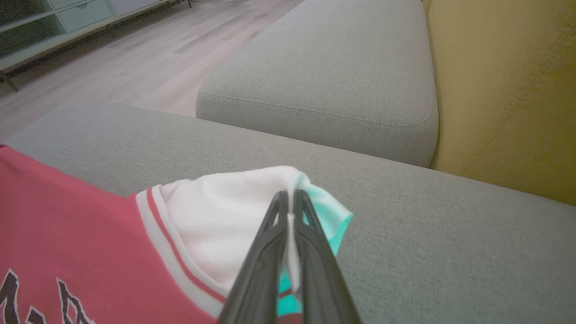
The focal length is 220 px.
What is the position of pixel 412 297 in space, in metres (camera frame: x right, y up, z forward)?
(0.101, -0.096, 0.177)

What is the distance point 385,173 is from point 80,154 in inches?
17.29

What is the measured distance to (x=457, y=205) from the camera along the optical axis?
0.794 ft

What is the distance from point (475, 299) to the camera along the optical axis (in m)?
0.17

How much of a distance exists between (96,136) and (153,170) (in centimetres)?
16.8

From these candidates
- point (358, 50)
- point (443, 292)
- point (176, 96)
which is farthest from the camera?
point (176, 96)

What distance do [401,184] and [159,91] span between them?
138.5 centimetres

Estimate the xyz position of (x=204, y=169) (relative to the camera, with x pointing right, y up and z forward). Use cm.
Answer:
(-10.7, 1.3, 28.4)

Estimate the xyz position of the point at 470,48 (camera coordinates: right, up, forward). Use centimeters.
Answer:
(35.0, 25.3, 41.2)

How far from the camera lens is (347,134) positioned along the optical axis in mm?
437

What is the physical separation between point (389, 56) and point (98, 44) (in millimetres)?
2467

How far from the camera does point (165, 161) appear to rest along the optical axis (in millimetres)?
300

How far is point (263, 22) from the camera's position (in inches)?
77.26

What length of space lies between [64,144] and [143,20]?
2.76 m

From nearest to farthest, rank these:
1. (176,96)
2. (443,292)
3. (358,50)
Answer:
(443,292)
(358,50)
(176,96)

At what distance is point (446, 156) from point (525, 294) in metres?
0.29

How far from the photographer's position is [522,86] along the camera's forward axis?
0.27 metres

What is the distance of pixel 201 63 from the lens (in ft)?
4.72

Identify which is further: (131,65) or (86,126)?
(131,65)

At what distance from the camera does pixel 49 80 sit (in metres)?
1.44

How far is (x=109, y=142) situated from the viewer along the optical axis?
0.34 metres

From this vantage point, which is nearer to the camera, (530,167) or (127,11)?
(530,167)

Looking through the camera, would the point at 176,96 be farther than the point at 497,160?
Yes
